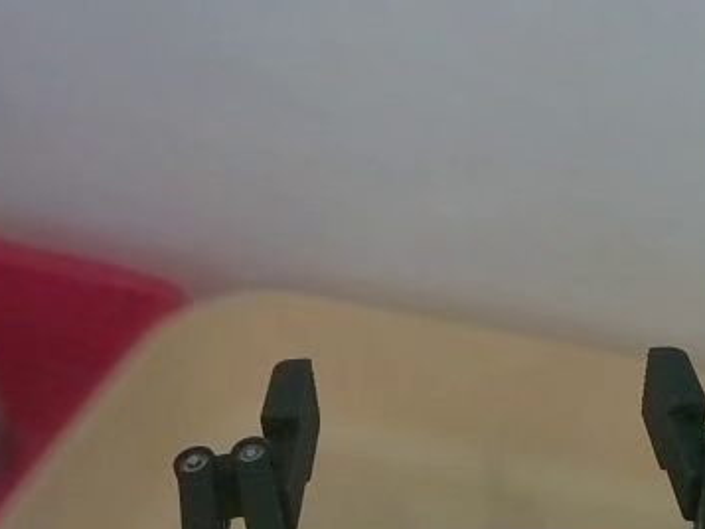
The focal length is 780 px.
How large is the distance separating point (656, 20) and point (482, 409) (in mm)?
187

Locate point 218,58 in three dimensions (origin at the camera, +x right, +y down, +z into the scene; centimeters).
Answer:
(-5.7, -9.0, 34.3)

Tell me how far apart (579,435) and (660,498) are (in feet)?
0.158

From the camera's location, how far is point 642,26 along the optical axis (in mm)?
262

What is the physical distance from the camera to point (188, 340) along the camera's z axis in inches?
14.45

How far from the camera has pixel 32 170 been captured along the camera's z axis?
42.9 cm

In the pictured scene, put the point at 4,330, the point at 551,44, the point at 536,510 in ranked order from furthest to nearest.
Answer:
the point at 4,330
the point at 536,510
the point at 551,44

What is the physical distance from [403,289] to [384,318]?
0.042 m

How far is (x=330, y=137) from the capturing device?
0.344m

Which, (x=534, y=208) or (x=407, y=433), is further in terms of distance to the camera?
(x=407, y=433)

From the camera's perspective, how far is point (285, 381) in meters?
0.169

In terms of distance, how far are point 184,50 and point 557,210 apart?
0.177 metres

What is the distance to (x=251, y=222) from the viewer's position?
391mm

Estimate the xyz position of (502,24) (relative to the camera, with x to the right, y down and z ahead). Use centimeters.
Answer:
(5.6, -9.0, 28.3)

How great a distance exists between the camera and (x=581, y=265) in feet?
1.089

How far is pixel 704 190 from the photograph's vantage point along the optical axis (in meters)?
0.289

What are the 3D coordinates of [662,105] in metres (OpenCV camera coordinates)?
(0.116, -0.059, 0.276)

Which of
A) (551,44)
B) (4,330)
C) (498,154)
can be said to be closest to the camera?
(551,44)

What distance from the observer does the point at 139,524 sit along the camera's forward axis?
14.00 inches

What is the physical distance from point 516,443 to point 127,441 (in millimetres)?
172

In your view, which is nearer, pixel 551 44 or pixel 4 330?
pixel 551 44

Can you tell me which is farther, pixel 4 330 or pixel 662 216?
pixel 4 330

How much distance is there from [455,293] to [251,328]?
0.317 ft
